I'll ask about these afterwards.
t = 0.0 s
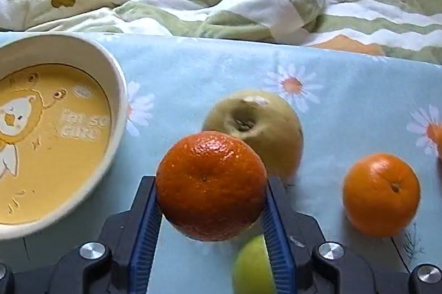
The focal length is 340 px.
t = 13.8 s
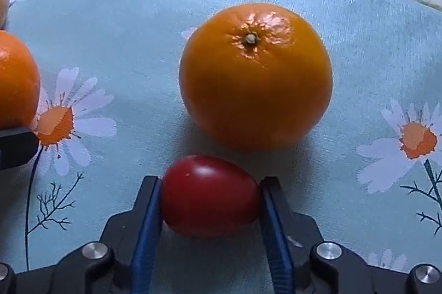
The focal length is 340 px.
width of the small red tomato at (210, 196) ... 0.03 m
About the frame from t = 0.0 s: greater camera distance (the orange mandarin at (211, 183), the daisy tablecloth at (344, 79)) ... The daisy tablecloth
